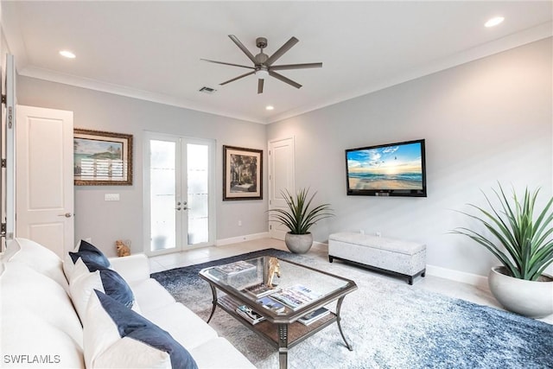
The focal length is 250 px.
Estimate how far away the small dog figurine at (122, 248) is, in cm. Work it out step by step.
Opposite edges: (122, 239), (122, 257)
True size ≈ 27.2 cm
Size in pixels = 257 - 239 = 18 px
Distance = focal length · true size / size in pixels = 250 · 27.2 / 18 = 377.8 cm
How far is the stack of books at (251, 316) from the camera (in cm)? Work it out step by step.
Opposite edges: (237, 307), (260, 322)
True size ≈ 20.6 cm
Size in pixels = √((260 - 237)² + (322 - 307)²) = 27 px
Distance = focal length · true size / size in pixels = 250 · 20.6 / 27 = 190.7 cm
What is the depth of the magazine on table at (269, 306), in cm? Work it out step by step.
Opposite edges: (258, 299), (284, 311)
True size ≈ 19.6 cm
Size in pixels = √((284 - 258)² + (311 - 299)²) = 29 px
Distance = focal length · true size / size in pixels = 250 · 19.6 / 29 = 169.0 cm
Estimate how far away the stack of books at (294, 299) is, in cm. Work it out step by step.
Opposite edges: (269, 294), (320, 296)
True size ≈ 37.0 cm
Size in pixels = √((320 - 269)² + (296 - 294)²) = 51 px
Distance = focal length · true size / size in pixels = 250 · 37.0 / 51 = 181.4 cm
